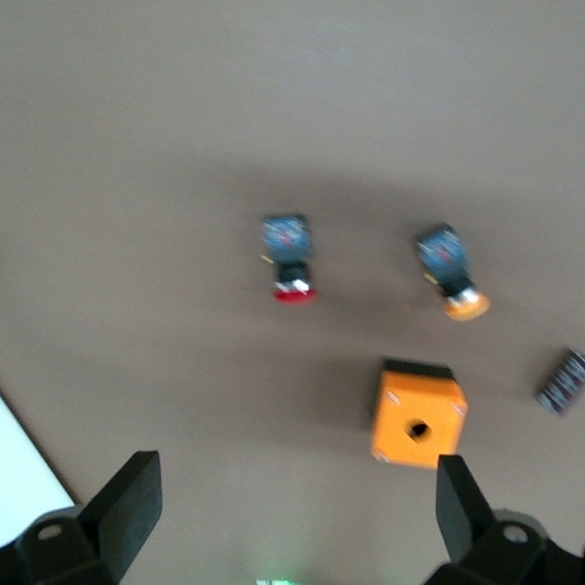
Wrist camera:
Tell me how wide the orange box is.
The orange box is roughly 8.0 cm across.
